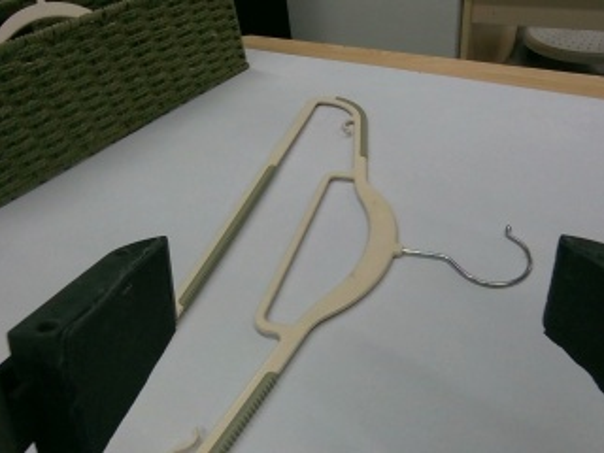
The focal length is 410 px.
Operator: which of point (574, 268) and point (53, 268) does the camera see from farther away
(1) point (574, 268)
(2) point (53, 268)
Robot: (2)
Operator: depth of point (401, 325)
(1) 22.4 cm
(2) 48.8 cm
(3) 10.3 cm
(4) 4.7 cm
Robot: (1)
Operator: Could you tell me how far apart point (401, 325) and point (369, 395) really are?
(1) 4.4 cm
(2) 0.8 cm
(3) 1.5 cm
(4) 2.5 cm
Robot: (1)
